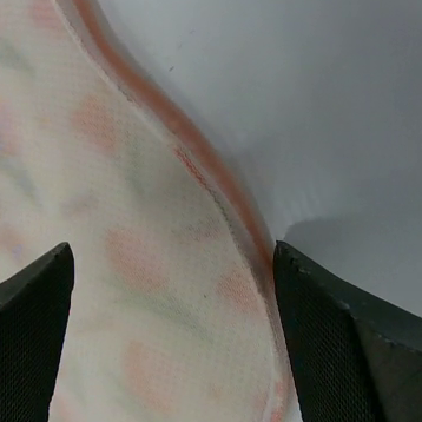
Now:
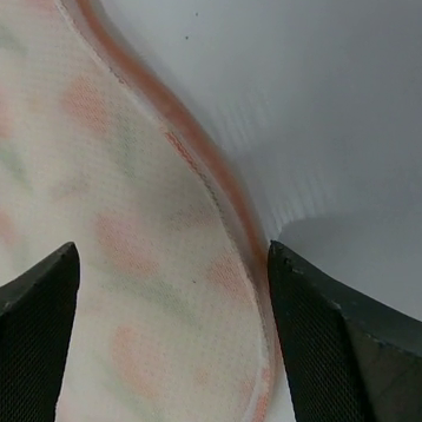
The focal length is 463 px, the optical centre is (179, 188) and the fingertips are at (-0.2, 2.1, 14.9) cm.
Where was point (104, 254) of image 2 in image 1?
[114, 269]
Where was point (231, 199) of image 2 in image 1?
[240, 214]
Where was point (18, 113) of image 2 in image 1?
[27, 132]
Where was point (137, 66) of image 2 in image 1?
[145, 84]
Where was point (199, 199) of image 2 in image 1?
[208, 214]
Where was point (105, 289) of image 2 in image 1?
[117, 305]
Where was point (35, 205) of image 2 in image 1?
[45, 222]
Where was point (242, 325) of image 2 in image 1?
[254, 339]
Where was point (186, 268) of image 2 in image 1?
[197, 282]
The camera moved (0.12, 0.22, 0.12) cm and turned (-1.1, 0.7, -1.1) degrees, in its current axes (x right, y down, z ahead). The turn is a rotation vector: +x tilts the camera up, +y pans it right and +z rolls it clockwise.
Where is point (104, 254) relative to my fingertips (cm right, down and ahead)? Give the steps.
Same point in image 1: (114, 269)
Lens distortion: small
Without the rotation = (114, 269) rotated by (1.1, -0.7, 1.1) degrees = (107, 259)
Parallax in y = 259 − 254 = 5 px, too small to triangulate
Estimated depth ≈ 18.2 cm
Right of the camera = (x − centre x) × depth ÷ focal length = (104 − 179) × 18.2 ÷ 463 = -2.9 cm
Down from the camera = (y − centre y) × depth ÷ focal length = (254 − 188) × 18.2 ÷ 463 = 2.6 cm
From the fingertips = (right, down, depth) − fingertips = (-2.9, 2.6, 18.2) − (-0.2, 2.1, 14.9) = (-2.7, 0.5, 3.3) cm
Between the fingers? no
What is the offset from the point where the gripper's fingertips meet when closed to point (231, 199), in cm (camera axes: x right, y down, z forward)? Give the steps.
Same point in image 1: (240, 214)
Lens distortion: small
Without the rotation = (240, 214) rotated by (1.1, -0.7, 1.1) degrees = (234, 206)
Parallax in y = 206 − 199 = 7 px, too small to triangulate
Estimated depth ≈ 15.2 cm
Right of the camera = (x − centre x) × depth ÷ focal length = (231 − 179) × 15.2 ÷ 463 = 1.7 cm
Down from the camera = (y − centre y) × depth ÷ focal length = (199 − 188) × 15.2 ÷ 463 = 0.4 cm
From the fingertips = (right, down, depth) − fingertips = (1.7, 0.4, 15.2) − (-0.2, 2.1, 14.9) = (1.9, -1.7, 0.3) cm
Between the fingers? maybe
